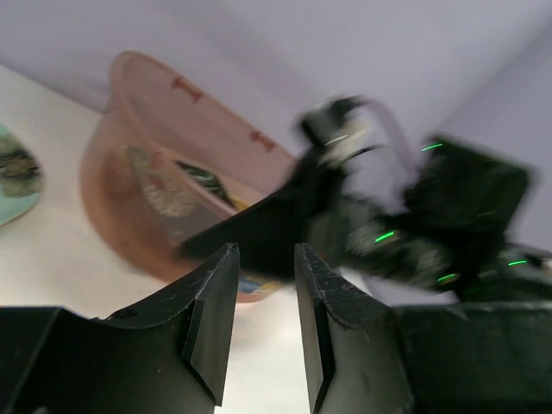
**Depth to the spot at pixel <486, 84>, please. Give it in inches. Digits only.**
35.5

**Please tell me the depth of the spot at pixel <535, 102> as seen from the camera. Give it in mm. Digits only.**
804

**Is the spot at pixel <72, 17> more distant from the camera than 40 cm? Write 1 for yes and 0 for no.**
1

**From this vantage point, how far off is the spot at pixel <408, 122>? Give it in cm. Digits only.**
90.9

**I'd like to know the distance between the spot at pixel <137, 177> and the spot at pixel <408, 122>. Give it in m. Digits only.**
0.765

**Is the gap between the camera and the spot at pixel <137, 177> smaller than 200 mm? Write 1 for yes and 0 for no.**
0

